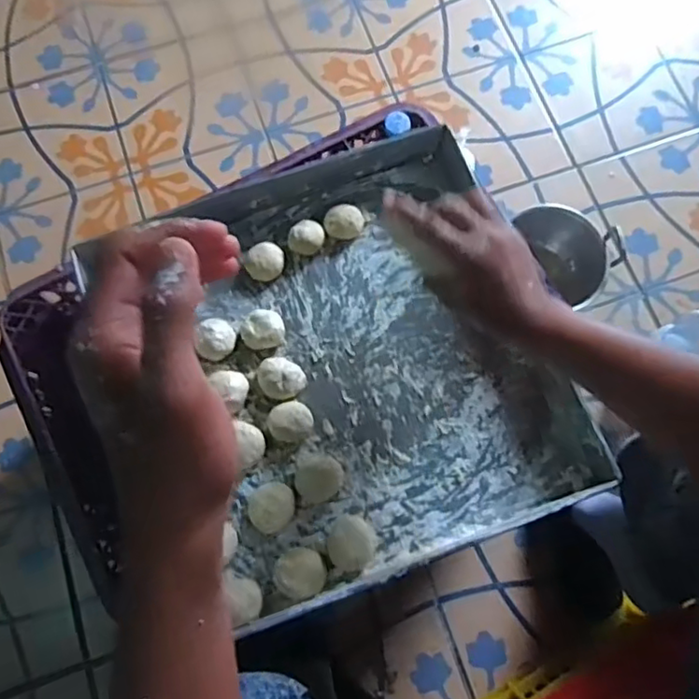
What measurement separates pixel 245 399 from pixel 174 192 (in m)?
0.544

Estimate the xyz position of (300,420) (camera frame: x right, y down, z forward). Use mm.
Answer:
(-53, 77, 645)

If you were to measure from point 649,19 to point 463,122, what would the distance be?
0.454m

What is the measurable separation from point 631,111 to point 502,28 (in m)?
0.292

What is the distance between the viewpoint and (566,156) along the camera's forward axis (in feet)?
3.507

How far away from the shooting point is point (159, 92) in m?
1.116

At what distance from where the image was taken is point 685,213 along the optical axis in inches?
41.09

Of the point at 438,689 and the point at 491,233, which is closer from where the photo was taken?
the point at 491,233

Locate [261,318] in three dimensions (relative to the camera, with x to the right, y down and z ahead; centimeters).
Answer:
(-10.0, -3.5, 68.0)

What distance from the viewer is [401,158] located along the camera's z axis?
739 mm

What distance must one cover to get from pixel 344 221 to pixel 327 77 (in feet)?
1.697

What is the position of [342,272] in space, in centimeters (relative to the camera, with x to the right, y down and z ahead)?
(-0.8, -9.1, 71.2)

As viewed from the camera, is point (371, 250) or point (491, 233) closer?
point (491, 233)

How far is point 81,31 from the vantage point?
3.804 ft

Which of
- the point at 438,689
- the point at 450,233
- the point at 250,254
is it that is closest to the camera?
the point at 450,233

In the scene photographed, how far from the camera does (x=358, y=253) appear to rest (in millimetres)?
718

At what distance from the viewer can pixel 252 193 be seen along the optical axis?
2.355ft

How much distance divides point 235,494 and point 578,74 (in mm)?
989

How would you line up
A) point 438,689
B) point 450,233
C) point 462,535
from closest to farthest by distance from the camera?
point 450,233
point 462,535
point 438,689

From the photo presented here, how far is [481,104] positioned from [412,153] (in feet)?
1.464

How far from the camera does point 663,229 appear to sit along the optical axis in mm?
1029

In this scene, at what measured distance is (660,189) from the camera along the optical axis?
105.3 centimetres
